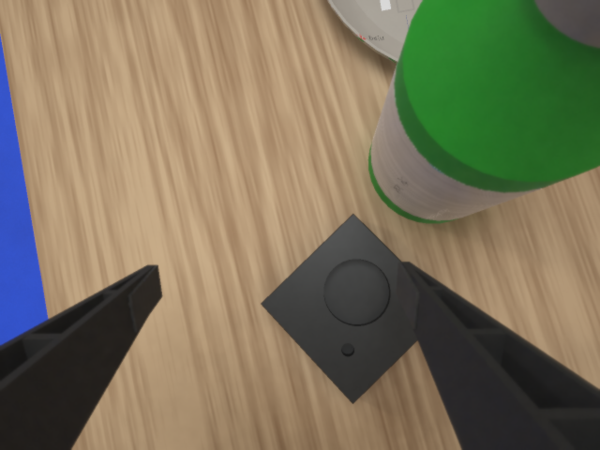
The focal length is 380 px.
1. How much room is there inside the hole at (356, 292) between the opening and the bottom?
0.005 metres
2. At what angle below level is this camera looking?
82 degrees
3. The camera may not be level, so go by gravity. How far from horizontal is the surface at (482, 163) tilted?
56 degrees
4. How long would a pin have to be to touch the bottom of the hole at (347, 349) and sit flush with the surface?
0.005 metres
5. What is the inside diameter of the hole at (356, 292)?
0.031 metres
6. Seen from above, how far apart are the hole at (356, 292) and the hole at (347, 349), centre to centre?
0.027 metres
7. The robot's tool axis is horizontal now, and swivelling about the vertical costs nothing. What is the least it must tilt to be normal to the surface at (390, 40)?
74 degrees
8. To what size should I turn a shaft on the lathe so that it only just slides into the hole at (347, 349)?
0.006 metres
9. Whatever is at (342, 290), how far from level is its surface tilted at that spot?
0 degrees
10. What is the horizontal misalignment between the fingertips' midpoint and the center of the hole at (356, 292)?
0.033 metres
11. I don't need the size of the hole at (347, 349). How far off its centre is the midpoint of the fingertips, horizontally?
0.044 metres
